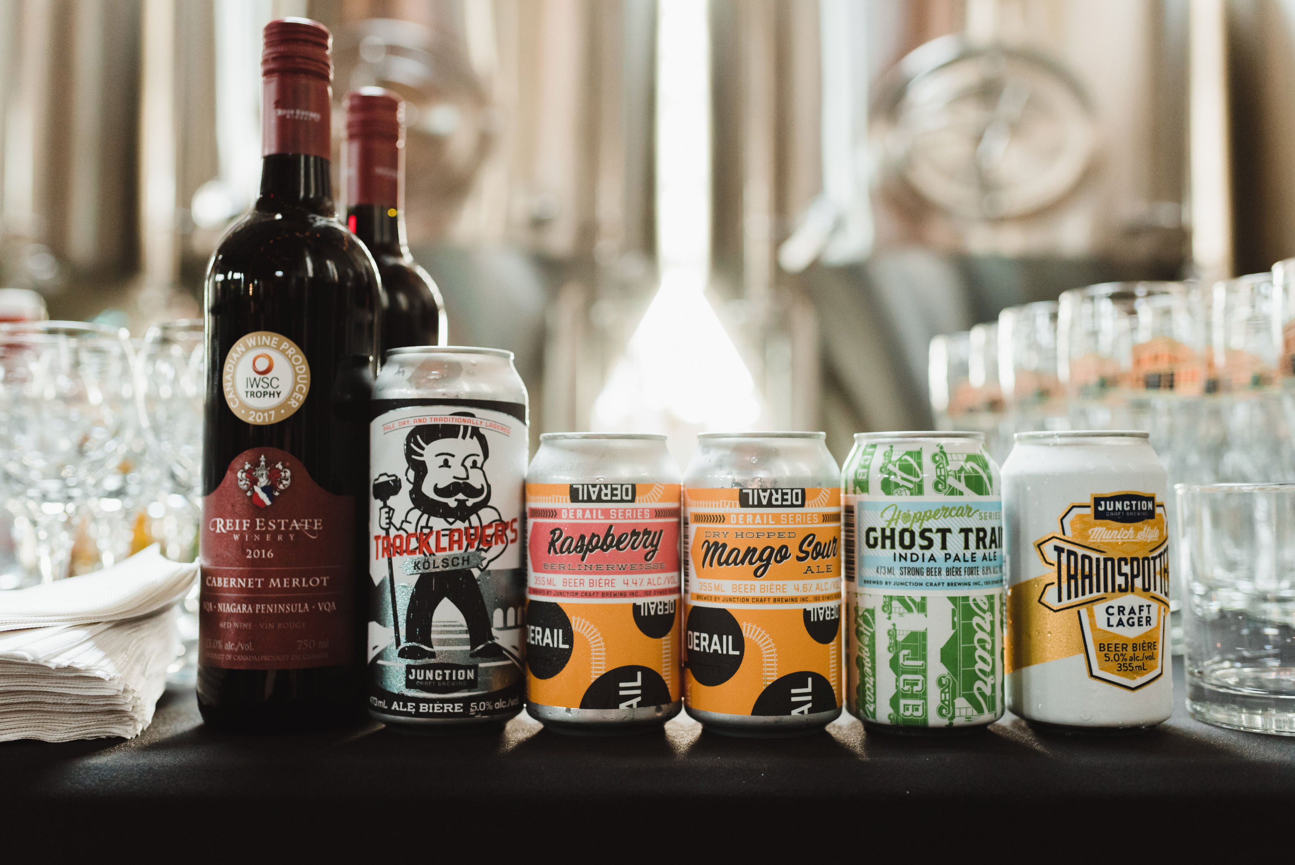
[request] I need to know which is larger in reality, the green and white can located at (x=923, y=580) or the beer can located at (x=446, y=537).
[reply] The beer can, at its longest.
[request] How much is the width of the dark red wine bottle located at (x=286, y=422)?
[reply] I'd say 66 millimetres.
[request] Quick check: the beer can located at (x=446, y=537) wider than 100 millimetres? Reply YES or NO.
[reply] NO
[request] Before I do anything, I need to know how wide the green and white can located at (x=923, y=580) is.
[reply] Close to 63 millimetres.
[request] Before I go further, how long is the dark red wine bottle located at (x=286, y=422)?
[reply] 300 millimetres, roughly.
